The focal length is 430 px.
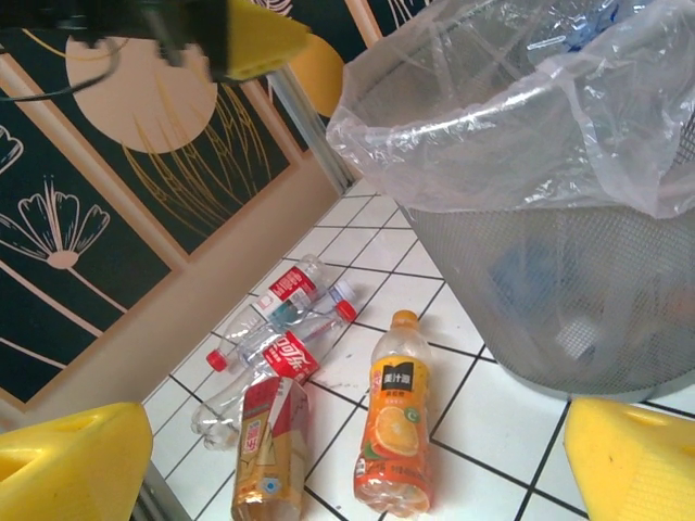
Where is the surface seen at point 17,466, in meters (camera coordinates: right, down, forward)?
(-0.055, 0.033, 0.070)

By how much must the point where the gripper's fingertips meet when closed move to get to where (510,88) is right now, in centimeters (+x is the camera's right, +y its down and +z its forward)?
(6.8, -11.0, 8.9)

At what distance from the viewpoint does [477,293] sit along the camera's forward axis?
32.4 cm

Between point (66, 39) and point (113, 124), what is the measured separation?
0.14m

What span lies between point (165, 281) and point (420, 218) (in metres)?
0.64

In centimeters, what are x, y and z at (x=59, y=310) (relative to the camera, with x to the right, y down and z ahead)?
(-47.1, 7.5, 69.4)

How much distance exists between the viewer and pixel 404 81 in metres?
0.38

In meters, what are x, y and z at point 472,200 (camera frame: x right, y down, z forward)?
(0.067, -0.035, 0.229)

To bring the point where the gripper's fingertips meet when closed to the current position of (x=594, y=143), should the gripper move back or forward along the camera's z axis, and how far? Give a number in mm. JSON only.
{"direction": "forward", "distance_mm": 84}

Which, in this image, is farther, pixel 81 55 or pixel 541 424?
pixel 81 55

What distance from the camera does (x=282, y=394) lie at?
45.8 centimetres

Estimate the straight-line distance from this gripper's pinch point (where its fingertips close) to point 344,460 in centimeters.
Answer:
37.4

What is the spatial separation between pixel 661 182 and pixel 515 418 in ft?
0.82

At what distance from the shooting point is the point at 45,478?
6.3 centimetres

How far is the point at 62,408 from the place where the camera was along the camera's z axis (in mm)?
698

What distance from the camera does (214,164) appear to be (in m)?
0.85

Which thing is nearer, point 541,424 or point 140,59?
point 541,424

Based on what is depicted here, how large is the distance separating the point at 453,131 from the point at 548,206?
6.4 cm

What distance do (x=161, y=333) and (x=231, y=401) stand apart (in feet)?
1.15

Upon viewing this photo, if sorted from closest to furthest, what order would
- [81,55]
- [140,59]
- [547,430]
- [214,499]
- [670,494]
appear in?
[670,494] → [547,430] → [214,499] → [81,55] → [140,59]

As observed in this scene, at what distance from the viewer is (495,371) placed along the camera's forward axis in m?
0.42

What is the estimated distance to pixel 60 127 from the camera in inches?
26.75

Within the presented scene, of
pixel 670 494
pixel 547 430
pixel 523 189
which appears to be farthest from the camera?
pixel 547 430

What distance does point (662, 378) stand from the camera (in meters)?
0.31

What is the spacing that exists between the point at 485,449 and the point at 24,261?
0.70 meters

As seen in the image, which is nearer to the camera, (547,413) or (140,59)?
(547,413)

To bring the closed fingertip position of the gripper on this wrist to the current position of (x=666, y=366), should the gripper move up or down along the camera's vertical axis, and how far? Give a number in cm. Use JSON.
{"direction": "down", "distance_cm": 3.8}
